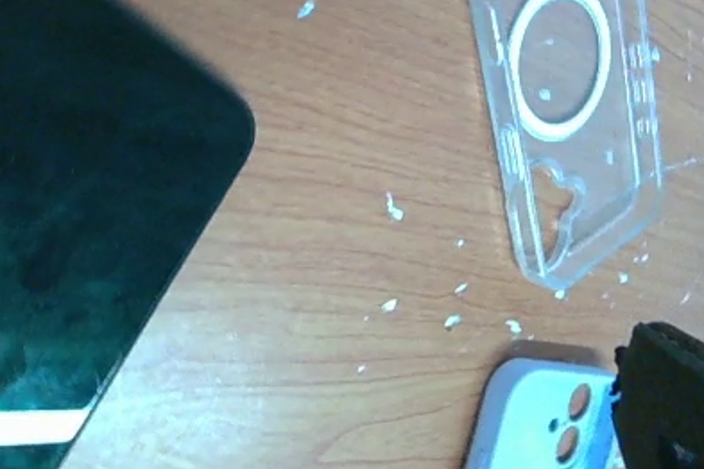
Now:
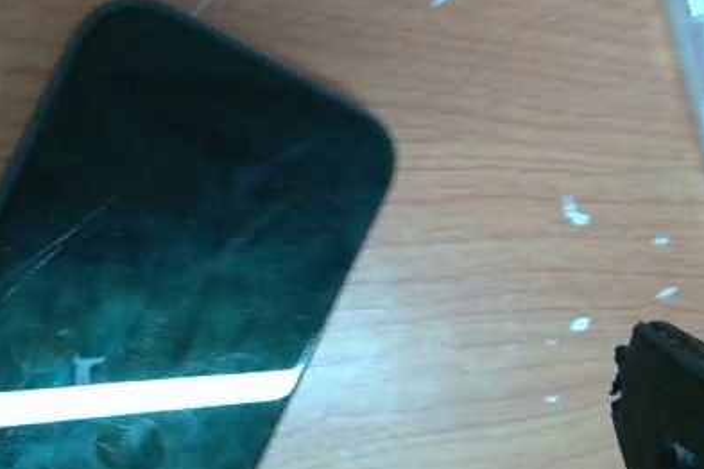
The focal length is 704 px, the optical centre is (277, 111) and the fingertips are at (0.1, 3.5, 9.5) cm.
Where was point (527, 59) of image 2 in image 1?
[367, 74]
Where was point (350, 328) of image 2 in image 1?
[198, 280]
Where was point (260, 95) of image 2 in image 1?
[149, 63]
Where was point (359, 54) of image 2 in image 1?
[233, 46]
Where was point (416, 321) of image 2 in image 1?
[255, 282]
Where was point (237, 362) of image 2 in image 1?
[100, 289]
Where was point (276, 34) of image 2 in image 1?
[168, 18]
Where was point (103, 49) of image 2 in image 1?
[22, 2]
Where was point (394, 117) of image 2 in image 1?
[255, 103]
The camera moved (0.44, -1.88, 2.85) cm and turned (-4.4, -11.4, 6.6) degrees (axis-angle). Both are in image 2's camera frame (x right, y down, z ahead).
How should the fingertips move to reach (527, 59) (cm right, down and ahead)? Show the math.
In image 1: (367, 74)
Lens distortion: small
With the camera's turn undone = (367, 74) rotated by (4.4, 11.4, -6.6) degrees = (508, -3)
Shift in y = -3 - 59 = -62 px
Pixels from centre = -3 - 111 = -114 px
Depth = (focal length · move down - pixels from centre · move ahead) / shift = (704 · (-1.88) - (-114) · 2.85) / (-62) = (-1323.52 - (-324.9)) / (-62) = -998.62 / (-62) = 16.1 cm
Right of the camera = (x - centre x) · depth / focal length = (527 - 277) · 16.1 / 704 = 5.7 cm
Down from the camera = (y - centre y) · depth / focal length = (59 - 111) · 16.1 / 704 = -1.2 cm
From the fingertips = (right, down, depth) - fingertips = (5.7, -1.2, 16.1) - (0.1, 3.5, 9.5) = (5.6, -4.7, 6.6) cm
Would closing now pinch that exact spot? no
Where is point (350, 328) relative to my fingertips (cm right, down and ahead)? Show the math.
In image 1: (198, 280)
Lens distortion: small
With the camera's turn undone = (198, 280) rotated by (4.4, 11.4, -6.6) degrees = (355, 223)
Shift in y = 223 - 328 = -105 px
Pixels from centre = 223 - 111 = 112 px
Depth = (focal length · move down - pixels from centre · move ahead) / shift = (704 · (-1.88) - 112 · 2.85) / (-105) = (-1323.52 - 319.2) / (-105) = -1642.72 / (-105) = 15.6 cm
Right of the camera = (x - centre x) · depth / focal length = (350 - 277) · 15.6 / 704 = 1.6 cm
Down from the camera = (y - centre y) · depth / focal length = (328 - 111) · 15.6 / 704 = 4.8 cm
From the fingertips = (right, down, depth) - fingertips = (1.6, 4.8, 15.6) - (0.1, 3.5, 9.5) = (1.5, 1.3, 6.1) cm
Would closing now pinch that exact spot? no
